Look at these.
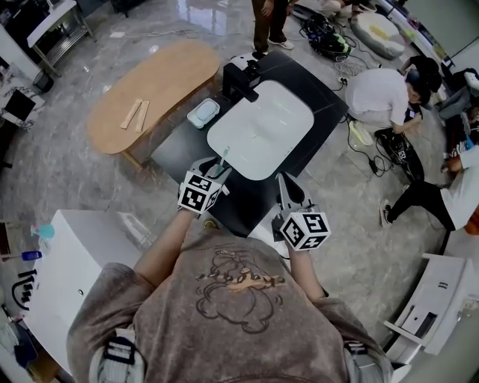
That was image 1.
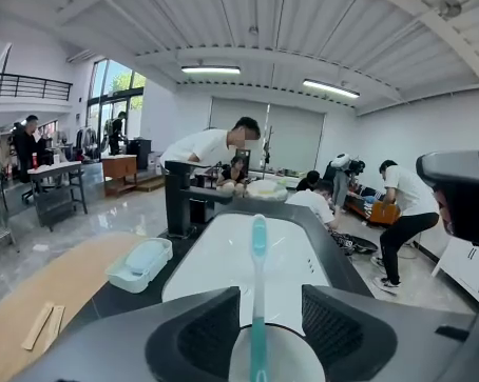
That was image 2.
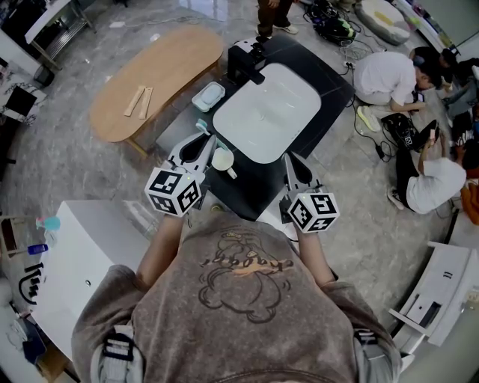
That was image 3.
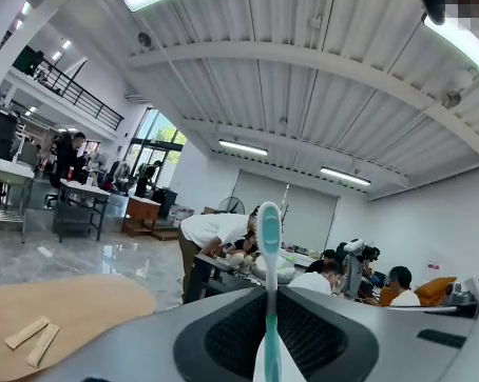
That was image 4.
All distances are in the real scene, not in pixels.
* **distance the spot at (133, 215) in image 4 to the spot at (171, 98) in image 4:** 2.51 m
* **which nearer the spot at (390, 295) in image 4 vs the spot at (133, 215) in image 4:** The spot at (390, 295) in image 4
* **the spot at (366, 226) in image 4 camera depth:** 3.70 m
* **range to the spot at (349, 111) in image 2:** 3.81 m
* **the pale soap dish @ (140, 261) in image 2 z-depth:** 0.27 m
